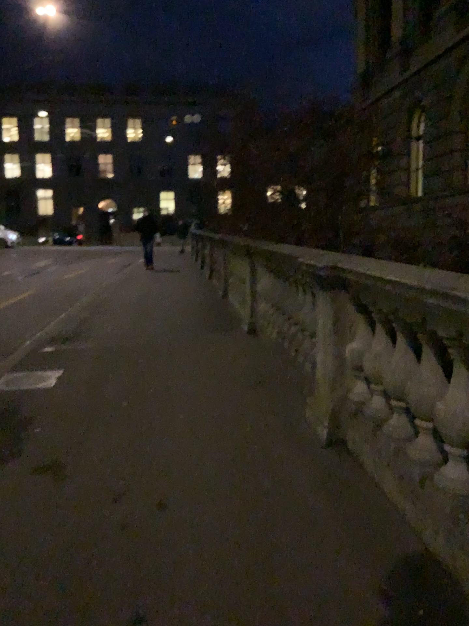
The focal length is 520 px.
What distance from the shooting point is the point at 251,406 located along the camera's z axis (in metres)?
3.74

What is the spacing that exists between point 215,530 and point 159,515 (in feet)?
0.96

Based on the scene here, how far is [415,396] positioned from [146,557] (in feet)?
4.23

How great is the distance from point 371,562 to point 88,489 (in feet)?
4.68

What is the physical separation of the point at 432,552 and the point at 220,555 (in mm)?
803

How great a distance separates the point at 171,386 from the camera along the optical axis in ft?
14.0

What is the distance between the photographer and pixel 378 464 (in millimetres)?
2490

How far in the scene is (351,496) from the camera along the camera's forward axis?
244 cm

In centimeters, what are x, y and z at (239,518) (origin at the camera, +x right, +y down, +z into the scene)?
(3, 94, 231)

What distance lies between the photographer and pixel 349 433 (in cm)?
293

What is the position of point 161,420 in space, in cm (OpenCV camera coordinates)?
(-49, 77, 354)

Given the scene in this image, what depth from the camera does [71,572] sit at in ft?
6.57

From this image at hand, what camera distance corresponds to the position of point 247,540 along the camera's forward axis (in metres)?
2.15

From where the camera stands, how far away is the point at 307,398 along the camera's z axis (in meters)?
3.50

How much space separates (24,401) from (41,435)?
31.4 inches

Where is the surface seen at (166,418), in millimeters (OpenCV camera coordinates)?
(-460, 765, 3580)

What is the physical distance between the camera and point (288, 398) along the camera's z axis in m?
3.84
